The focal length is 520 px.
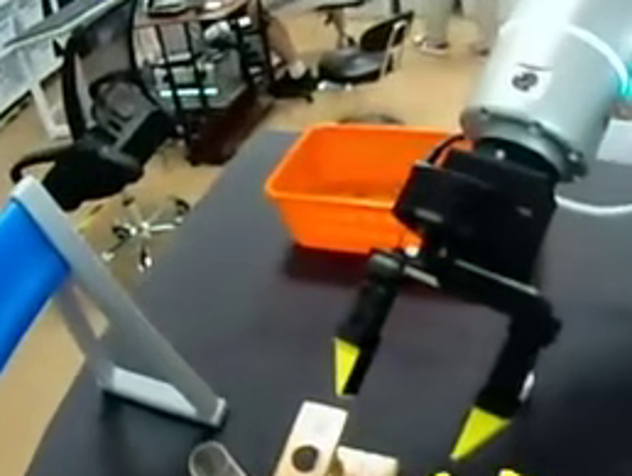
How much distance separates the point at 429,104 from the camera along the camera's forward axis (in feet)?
8.08

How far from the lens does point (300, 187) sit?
655mm

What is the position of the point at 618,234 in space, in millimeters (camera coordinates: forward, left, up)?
(551, -360, 9)

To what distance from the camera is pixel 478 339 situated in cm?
48.5

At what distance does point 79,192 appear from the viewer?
5.100ft

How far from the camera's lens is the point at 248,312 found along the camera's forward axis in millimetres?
576

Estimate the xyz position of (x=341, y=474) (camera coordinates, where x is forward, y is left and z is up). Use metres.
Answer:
(0.399, -0.013, -0.193)

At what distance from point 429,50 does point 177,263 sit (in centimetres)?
270.5

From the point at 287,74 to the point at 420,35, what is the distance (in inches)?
33.76

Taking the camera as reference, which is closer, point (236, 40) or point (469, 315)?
point (469, 315)

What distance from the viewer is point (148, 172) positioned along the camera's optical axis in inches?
97.02

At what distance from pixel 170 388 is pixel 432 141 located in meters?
0.41

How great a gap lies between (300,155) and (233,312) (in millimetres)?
208

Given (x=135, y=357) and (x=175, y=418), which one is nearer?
(x=175, y=418)

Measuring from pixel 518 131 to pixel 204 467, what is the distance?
0.829ft

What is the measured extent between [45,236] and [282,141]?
1.753 ft

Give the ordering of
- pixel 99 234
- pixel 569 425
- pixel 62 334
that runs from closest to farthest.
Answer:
pixel 569 425
pixel 62 334
pixel 99 234

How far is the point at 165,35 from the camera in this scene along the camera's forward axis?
2.06 m

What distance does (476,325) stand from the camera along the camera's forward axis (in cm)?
50.0

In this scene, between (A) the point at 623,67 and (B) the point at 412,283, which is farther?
(B) the point at 412,283

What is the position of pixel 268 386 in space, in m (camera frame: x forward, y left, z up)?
(0.499, 0.051, -0.142)

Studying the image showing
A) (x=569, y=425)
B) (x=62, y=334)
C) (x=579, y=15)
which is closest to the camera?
(x=579, y=15)

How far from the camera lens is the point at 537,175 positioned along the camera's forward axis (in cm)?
26.8
